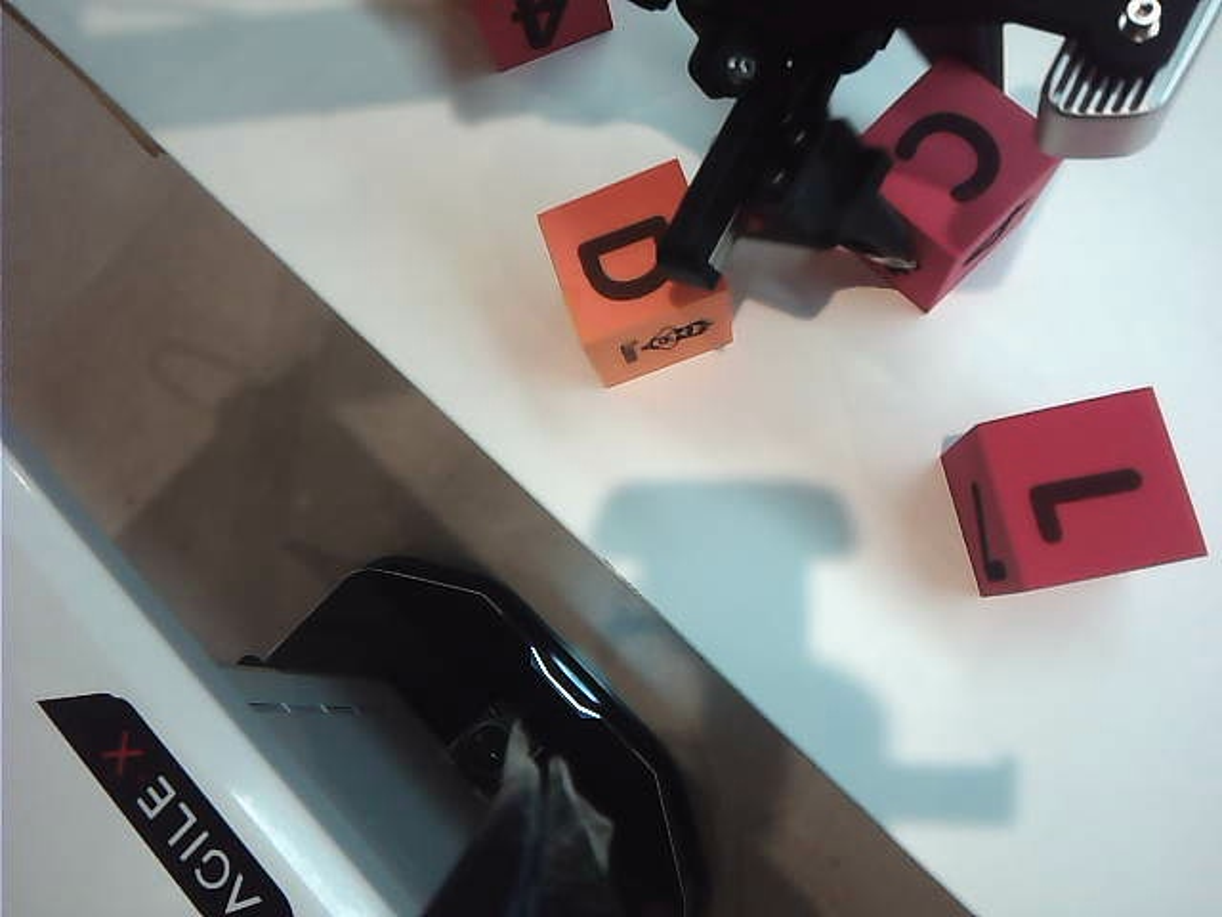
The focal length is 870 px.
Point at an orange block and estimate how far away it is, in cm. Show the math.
Pixel: (638, 323)
Opposite edges: (605, 188), (671, 361)
Size in the image = sqrt((671 - 605)**2 + (361 - 188)**2) = 185 px
Physical size ~ 6.5 cm
Depth = focal length * physical size / size in the image = 870 * 6.5 / 185 = 30.6 cm
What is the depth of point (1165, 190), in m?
0.313
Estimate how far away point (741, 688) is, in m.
0.302
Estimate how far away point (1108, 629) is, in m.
0.289
